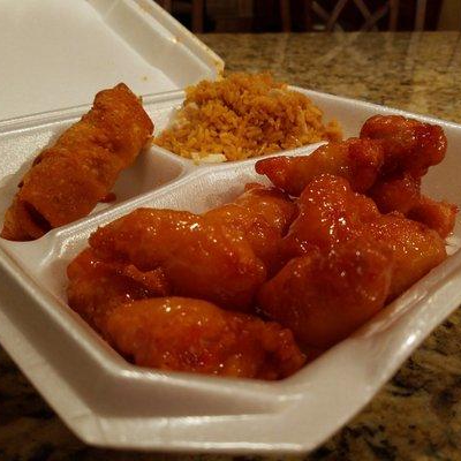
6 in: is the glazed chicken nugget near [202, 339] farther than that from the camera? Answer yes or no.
Yes.
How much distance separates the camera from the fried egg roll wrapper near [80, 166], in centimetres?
It's roughly 37.7 cm from the lens.
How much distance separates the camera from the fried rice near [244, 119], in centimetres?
Roughly 44.7 cm.
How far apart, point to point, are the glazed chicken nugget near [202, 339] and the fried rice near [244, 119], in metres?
About 0.193 m, straight-line.
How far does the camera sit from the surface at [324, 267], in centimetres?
Around 28.1 cm.
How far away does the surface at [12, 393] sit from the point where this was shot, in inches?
Approximately 12.0 in.
